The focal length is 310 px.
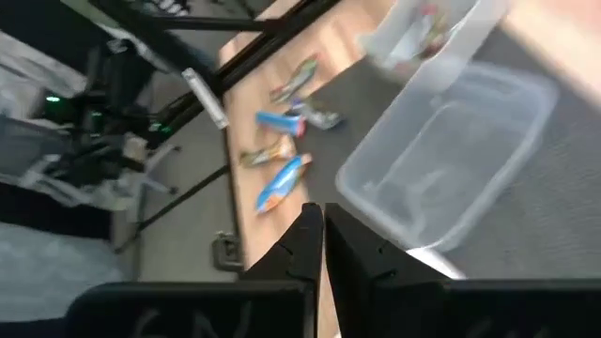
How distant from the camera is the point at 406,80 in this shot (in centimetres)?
44.4

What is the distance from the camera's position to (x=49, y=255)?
1.96 m

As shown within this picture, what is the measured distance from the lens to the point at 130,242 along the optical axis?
243.3 centimetres

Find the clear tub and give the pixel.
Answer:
(451,161)

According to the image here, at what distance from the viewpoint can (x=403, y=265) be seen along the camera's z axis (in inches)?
2.54

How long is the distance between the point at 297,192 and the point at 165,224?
2017mm

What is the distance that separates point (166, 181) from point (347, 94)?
7.286 feet

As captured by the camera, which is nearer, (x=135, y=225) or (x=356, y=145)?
(x=356, y=145)

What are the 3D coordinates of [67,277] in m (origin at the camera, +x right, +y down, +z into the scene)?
(-1.495, 0.706, 1.957)

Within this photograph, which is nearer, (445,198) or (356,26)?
(445,198)

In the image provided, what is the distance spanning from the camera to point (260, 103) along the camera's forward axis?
0.66 meters

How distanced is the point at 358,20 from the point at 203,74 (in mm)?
367

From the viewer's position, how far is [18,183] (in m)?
1.99

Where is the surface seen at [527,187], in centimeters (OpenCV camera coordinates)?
(24.5, 2.1, 32.5)

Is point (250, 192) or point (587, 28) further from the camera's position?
point (250, 192)

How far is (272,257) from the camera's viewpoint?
6.7 cm

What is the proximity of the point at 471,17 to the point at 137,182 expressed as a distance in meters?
2.59

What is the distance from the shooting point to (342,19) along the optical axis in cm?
61.5
